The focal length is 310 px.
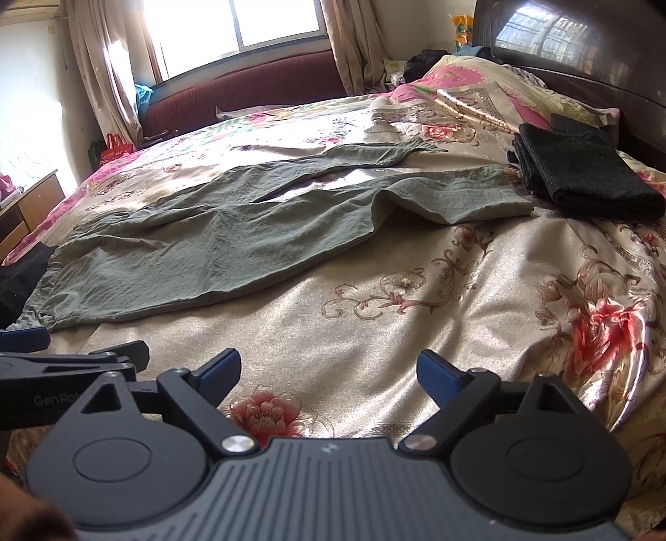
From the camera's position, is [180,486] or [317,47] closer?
[180,486]

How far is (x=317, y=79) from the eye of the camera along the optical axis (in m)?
1.792

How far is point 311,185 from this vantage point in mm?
435

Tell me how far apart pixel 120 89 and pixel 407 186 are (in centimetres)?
252.8

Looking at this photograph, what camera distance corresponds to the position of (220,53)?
1.806m

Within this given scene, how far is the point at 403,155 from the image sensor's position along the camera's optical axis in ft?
1.554

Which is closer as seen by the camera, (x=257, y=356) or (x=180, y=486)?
(x=180, y=486)

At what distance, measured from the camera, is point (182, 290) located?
0.282 meters

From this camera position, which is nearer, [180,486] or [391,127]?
[180,486]

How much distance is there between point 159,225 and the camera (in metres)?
0.397

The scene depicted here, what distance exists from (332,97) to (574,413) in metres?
2.224

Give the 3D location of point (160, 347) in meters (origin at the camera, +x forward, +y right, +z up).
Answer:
(0.227, -0.141, -0.053)

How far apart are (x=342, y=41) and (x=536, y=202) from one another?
199.4 centimetres

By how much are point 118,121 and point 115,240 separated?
7.258 feet

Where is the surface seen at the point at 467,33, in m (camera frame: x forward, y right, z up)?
(1.057, 0.686, 1.253)

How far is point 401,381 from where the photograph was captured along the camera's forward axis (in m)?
0.180

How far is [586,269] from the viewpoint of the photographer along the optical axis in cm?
20.6
